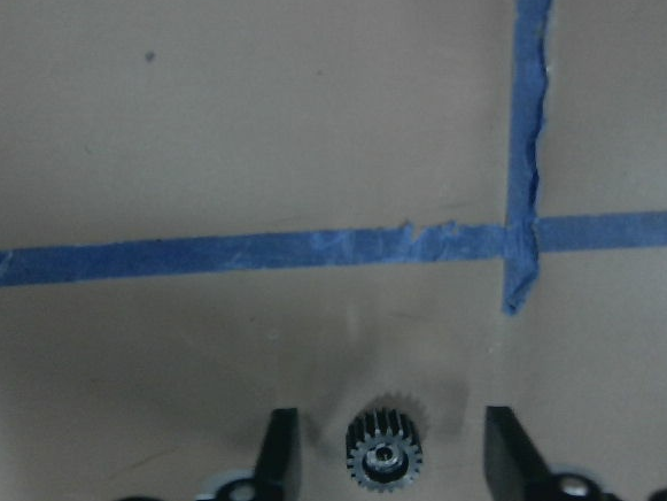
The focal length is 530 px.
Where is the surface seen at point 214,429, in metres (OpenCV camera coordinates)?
(-0.035, 0.052, 0.158)

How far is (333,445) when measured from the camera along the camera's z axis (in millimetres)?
160

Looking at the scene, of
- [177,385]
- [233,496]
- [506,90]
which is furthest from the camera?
[177,385]

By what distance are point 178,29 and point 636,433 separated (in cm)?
17.3

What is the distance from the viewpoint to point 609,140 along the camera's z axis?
0.137m

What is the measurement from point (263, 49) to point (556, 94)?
7.4 centimetres

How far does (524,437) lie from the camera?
0.133 metres

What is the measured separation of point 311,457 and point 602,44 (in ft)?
0.457

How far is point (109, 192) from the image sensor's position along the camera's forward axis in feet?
0.455

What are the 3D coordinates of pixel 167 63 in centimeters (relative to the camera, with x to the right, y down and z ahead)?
(-4.0, -4.5, 13.0)

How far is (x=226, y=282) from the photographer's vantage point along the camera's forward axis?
14.6cm

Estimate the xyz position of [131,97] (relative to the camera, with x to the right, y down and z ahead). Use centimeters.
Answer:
(-5.0, -3.8, 13.2)

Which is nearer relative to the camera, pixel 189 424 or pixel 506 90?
pixel 506 90

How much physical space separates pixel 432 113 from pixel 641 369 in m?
0.099

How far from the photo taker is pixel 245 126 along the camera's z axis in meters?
0.135

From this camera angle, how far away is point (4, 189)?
0.453ft

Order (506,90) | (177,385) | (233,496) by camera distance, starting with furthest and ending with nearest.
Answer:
(177,385), (506,90), (233,496)

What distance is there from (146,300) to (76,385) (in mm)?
34

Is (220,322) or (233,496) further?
(220,322)

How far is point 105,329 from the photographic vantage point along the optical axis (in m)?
0.149

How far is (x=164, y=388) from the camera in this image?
0.506 feet

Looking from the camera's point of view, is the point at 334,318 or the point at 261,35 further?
the point at 334,318
